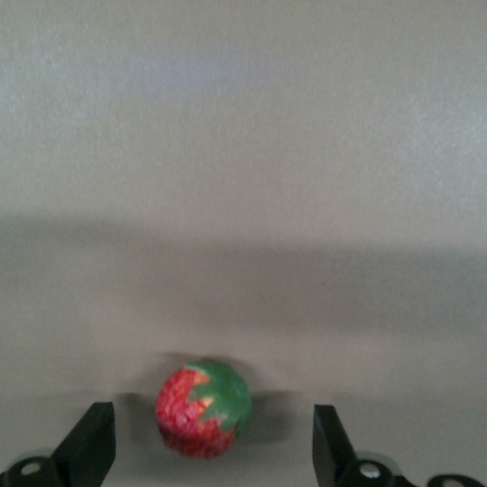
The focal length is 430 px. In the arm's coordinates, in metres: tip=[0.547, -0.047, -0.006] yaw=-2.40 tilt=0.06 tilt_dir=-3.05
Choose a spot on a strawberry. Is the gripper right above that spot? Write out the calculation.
Strawberry: at (204, 401)
Spot straight below the gripper: (217, 421)
Offset right in the picture ~ -0.003 m
Offset up in the picture ~ 0.019 m
Picture right, in the arm's axes = (cos(yaw), sin(yaw)) = (cos(-2.40), sin(-2.40)) = (-0.737, -0.675)
Picture up, in the arm's axes = (-sin(yaw), cos(yaw)) = (0.675, -0.737)
Move = offset right * picture right + offset up * picture up = -0.003 * (-0.737, -0.675) + 0.019 * (0.675, -0.737) = (0.015, -0.012) m
Goal = tip + move = (0.547, -0.047) + (0.015, -0.012) = (0.562, -0.059) m
Length of the move = sqrt(0.015**2 + (-0.012)**2) = 0.019 m
Lined up (within 0.02 m)? 0.019 < 0.02, so yes
